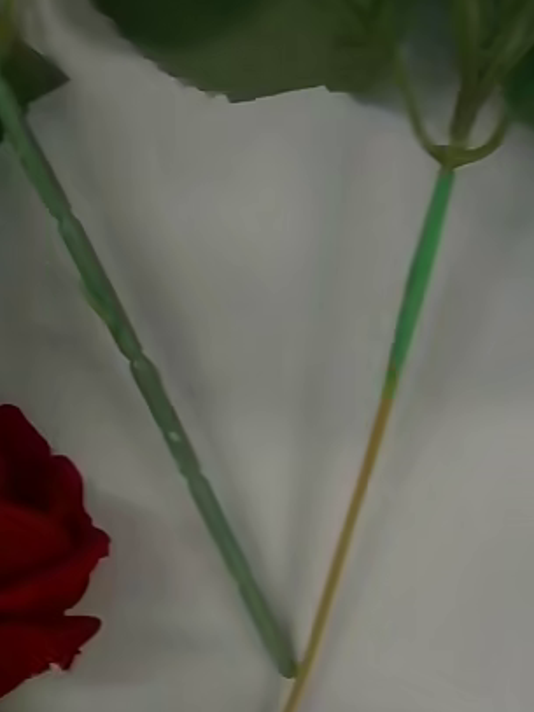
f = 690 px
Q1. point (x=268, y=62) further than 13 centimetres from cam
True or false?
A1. true

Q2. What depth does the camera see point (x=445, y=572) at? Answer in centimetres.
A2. 17.4

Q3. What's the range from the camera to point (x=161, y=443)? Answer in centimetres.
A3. 17.5

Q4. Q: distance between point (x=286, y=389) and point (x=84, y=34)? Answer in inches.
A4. 3.8

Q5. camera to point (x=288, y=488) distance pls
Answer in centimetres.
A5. 17.4

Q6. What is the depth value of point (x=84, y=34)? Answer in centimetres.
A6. 16.5

